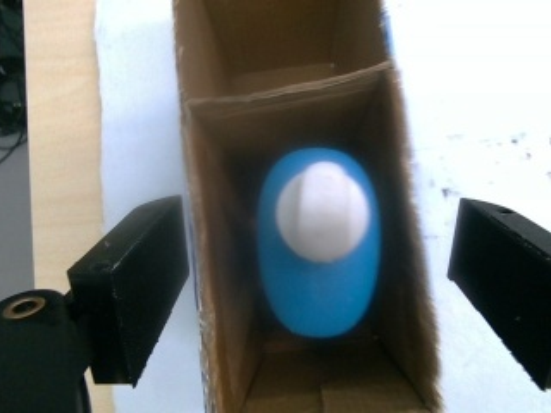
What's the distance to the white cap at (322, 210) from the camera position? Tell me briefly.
I'd estimate 12.3 cm.
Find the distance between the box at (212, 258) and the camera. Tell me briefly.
Close to 16.2 cm.
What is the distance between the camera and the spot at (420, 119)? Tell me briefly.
Its depth is about 32.6 cm.
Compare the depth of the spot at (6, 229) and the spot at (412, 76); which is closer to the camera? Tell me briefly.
The spot at (412, 76) is nearer the lens.
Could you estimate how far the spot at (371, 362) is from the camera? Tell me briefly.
It's 20.2 cm away.
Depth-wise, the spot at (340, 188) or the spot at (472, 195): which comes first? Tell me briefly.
The spot at (340, 188) is nearer the lens.
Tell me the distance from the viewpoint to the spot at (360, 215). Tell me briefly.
I'd say 12.6 cm.
